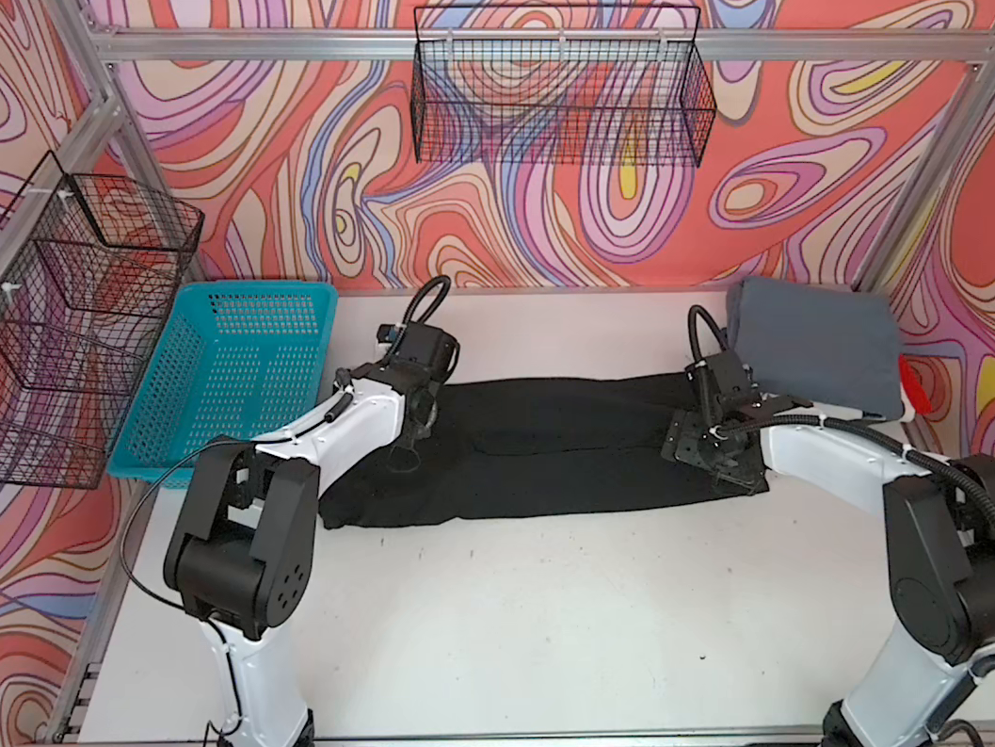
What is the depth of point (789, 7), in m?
0.925
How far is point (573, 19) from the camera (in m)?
0.941
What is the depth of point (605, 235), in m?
1.212
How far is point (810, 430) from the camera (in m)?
0.648
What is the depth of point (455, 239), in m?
1.211
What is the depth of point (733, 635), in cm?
86.3
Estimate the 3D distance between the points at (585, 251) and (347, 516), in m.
0.626
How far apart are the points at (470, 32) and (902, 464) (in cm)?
74.9
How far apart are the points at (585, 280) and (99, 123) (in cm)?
79.5
